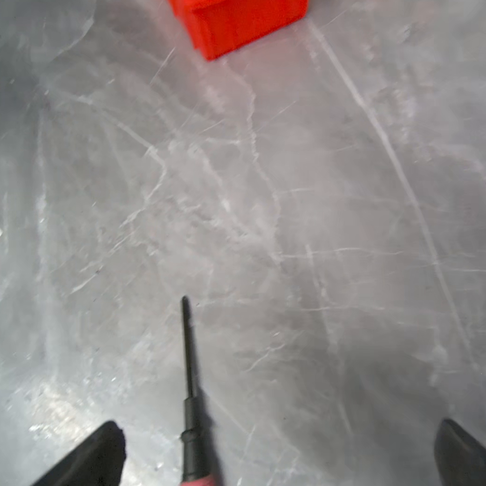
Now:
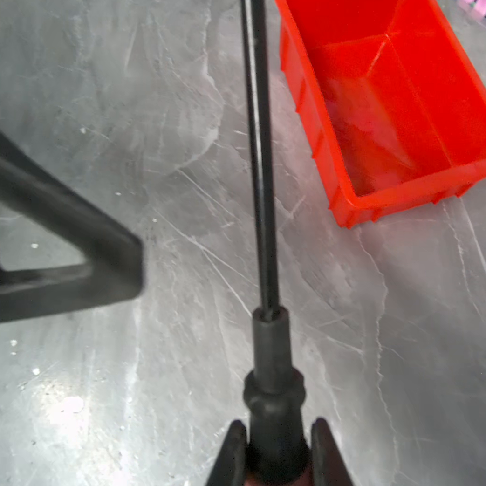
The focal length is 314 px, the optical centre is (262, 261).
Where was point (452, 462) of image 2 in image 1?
[325, 198]
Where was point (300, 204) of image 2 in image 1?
[171, 54]
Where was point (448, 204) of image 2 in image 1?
[299, 26]
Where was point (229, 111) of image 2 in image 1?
[101, 4]
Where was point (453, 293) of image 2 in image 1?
[310, 85]
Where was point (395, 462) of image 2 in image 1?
[276, 210]
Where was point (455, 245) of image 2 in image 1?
[308, 52]
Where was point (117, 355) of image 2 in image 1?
[26, 192]
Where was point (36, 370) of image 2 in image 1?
out of view
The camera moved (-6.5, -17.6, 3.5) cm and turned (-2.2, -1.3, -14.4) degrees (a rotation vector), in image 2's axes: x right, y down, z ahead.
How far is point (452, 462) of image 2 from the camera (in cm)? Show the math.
In image 1: (325, 198)
Lens distortion: small, but non-square pixels can throw off triangulation
Depth by eye ≈ 22.2 cm
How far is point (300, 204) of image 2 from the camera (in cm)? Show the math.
In image 1: (171, 54)
Lens distortion: small, but non-square pixels can throw off triangulation
Depth by eye ≈ 27.2 cm
